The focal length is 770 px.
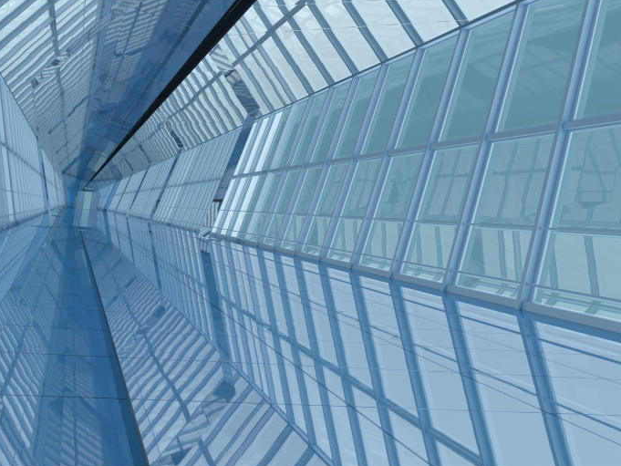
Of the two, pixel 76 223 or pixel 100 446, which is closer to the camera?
pixel 100 446

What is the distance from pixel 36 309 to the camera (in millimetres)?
6209

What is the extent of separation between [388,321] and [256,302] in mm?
1359

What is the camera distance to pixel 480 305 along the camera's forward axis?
10.1 metres

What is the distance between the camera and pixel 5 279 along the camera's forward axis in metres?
8.15

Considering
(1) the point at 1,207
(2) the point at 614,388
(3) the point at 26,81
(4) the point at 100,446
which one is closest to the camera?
(4) the point at 100,446

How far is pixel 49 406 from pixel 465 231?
9.29 meters

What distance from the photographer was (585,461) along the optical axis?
347 cm

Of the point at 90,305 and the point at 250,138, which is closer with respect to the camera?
the point at 90,305

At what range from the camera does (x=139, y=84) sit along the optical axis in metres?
18.9

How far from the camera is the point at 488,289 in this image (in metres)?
37.0

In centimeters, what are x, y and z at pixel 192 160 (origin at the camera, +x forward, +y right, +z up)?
(4445, -658, 382)

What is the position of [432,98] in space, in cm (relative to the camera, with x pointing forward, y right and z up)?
(3714, 586, 615)

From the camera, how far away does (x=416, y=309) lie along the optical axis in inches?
351

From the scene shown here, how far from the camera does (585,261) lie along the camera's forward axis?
41.2m

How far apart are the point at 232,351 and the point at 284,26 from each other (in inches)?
314

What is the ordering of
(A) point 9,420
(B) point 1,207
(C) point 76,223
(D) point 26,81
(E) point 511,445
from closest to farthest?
1. (A) point 9,420
2. (E) point 511,445
3. (B) point 1,207
4. (D) point 26,81
5. (C) point 76,223

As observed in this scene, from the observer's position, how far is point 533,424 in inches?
158

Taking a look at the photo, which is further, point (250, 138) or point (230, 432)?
point (250, 138)

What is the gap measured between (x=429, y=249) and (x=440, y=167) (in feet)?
12.0

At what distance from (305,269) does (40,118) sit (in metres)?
24.9

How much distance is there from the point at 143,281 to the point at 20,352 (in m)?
4.80

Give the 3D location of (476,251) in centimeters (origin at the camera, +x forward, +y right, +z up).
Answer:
(3635, 722, -65)
